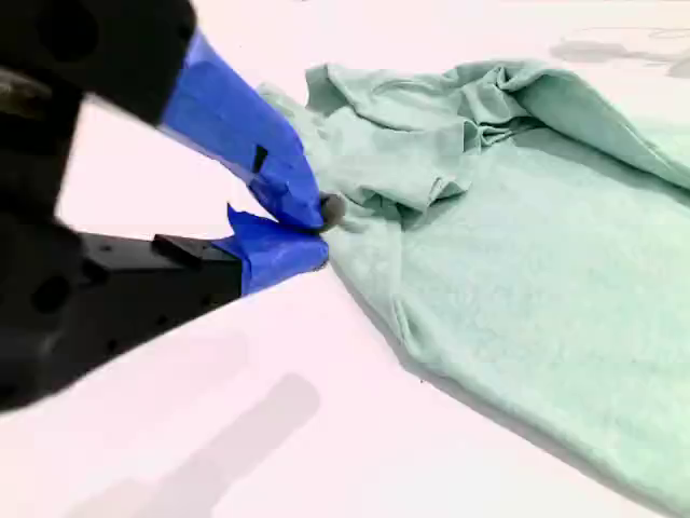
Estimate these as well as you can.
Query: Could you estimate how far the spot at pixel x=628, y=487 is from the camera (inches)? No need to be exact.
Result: 5 inches
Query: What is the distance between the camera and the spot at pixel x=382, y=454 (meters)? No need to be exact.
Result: 0.13 meters
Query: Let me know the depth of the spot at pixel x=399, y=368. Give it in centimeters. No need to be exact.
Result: 15 centimeters
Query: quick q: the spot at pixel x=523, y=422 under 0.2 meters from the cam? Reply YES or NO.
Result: YES
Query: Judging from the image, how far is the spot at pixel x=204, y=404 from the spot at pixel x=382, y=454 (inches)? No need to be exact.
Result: 2 inches
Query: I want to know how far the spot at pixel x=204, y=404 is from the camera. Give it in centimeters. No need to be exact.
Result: 15 centimeters
